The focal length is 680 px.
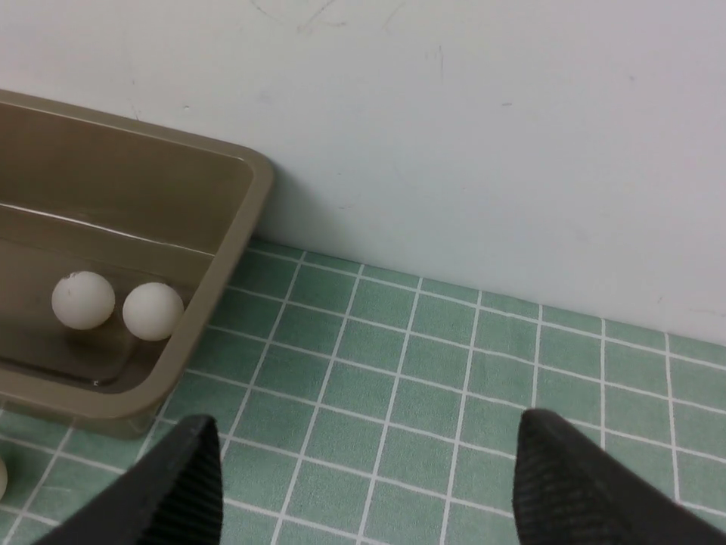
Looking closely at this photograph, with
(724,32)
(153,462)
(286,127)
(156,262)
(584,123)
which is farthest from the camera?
(156,262)

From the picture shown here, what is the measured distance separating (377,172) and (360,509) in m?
0.228

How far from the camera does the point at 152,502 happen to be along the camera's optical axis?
86mm

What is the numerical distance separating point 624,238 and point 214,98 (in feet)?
0.991

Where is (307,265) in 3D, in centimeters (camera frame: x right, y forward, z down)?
(-4.5, 55.2, -0.6)

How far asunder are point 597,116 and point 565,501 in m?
0.371

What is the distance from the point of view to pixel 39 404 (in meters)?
0.348

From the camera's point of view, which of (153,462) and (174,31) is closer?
(153,462)

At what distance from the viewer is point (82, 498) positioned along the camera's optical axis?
1.323 ft

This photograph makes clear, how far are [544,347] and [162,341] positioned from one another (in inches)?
11.12

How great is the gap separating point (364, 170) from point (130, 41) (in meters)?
0.178

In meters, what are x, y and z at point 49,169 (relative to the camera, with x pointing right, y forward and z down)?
(-0.241, 0.525, -0.079)

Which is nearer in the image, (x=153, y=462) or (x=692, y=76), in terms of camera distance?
(x=153, y=462)

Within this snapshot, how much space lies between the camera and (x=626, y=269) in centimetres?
50.8

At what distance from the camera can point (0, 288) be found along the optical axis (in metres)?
0.499

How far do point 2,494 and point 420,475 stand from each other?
0.809ft

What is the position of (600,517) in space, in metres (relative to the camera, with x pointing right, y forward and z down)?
(0.029, 0.083, 0.030)

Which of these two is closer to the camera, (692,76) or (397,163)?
(692,76)

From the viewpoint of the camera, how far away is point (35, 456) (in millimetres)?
417

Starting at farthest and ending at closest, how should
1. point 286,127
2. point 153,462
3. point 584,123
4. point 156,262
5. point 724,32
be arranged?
point 156,262
point 286,127
point 584,123
point 724,32
point 153,462

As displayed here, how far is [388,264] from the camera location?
0.558 meters

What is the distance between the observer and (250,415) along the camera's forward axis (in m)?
0.454

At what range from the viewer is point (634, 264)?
50.4cm
